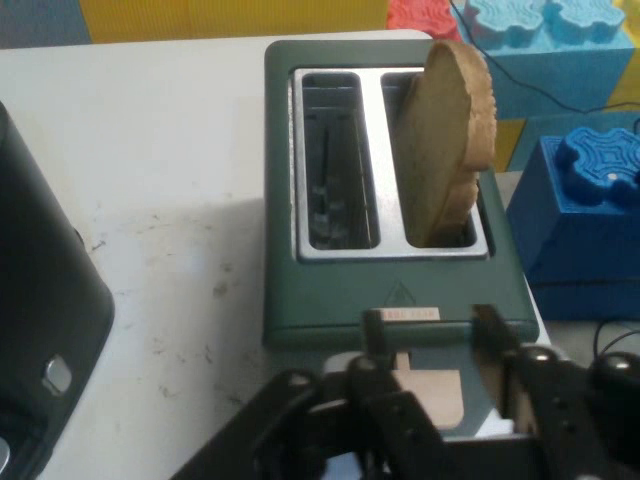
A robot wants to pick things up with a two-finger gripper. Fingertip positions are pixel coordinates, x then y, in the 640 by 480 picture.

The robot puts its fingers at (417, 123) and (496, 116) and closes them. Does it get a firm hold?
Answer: Yes

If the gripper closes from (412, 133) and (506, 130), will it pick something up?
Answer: Yes

